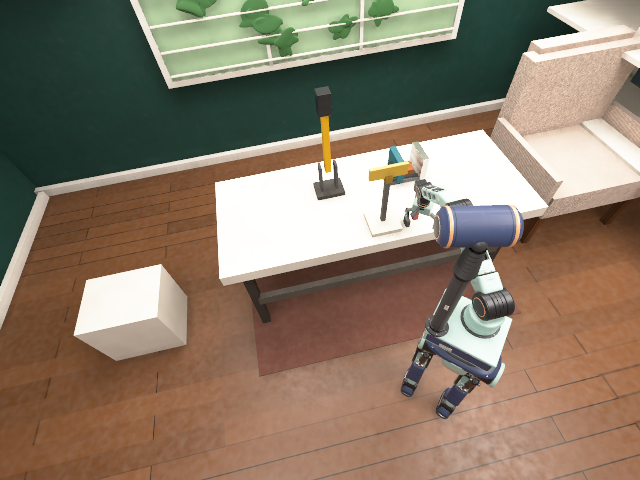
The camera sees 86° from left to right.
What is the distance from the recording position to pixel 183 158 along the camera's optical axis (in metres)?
3.648

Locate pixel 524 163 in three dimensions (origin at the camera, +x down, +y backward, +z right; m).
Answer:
(-0.556, -2.492, 1.485)

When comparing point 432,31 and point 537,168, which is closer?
point 537,168

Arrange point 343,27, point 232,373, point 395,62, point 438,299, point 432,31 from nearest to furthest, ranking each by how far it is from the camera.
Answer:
point 232,373 < point 438,299 < point 343,27 < point 432,31 < point 395,62

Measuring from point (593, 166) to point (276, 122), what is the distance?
2.750 meters

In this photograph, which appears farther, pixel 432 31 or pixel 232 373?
pixel 432 31

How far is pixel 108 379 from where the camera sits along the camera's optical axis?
2381 millimetres

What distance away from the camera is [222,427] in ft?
7.059

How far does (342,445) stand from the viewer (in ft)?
6.724

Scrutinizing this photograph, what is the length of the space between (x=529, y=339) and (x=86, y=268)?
353.7cm

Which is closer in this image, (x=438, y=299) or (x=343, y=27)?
(x=438, y=299)

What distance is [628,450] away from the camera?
76.40 inches

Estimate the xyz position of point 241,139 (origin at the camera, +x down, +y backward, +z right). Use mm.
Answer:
(-1060, -3620, -828)

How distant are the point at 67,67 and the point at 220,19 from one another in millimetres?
1312

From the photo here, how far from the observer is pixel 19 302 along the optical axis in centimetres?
280.8

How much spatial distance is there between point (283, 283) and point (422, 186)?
147.4cm

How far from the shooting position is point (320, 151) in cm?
370.3

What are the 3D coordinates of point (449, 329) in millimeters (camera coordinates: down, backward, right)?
(350, -1343, 507)

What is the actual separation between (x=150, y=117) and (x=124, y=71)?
1.442 feet

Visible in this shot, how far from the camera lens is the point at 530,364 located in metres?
2.252

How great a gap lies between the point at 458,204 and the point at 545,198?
1489mm

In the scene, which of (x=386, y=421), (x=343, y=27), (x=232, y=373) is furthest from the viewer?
(x=343, y=27)

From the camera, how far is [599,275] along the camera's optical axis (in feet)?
8.537
